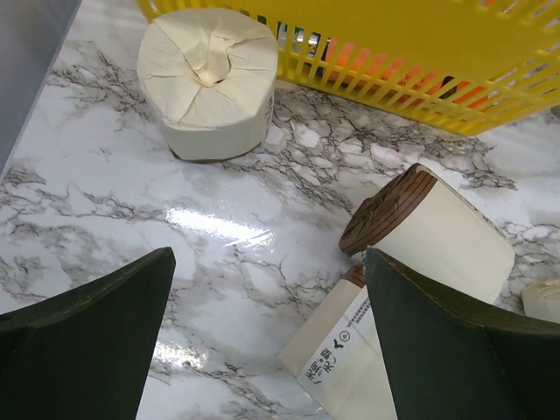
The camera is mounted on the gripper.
<question>Someone sees this photo reflected in a mirror. Which half, right or left, should they look at to find the part of the yellow basket @ 458,66? Return JSON.</question>
<answer>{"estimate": "left"}</answer>
<question>If the gripper and the roll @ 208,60 were listed in the camera's left-to-right order, would the roll come last? Return JSON.</question>
<answer>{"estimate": "no"}</answer>
<question>Drag the yellow basket @ 458,66 horizontally toward the nearest side edge of the frame. Which of its sides is at the back, left or right? Return JSON.</question>
<answer>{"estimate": "left"}</answer>
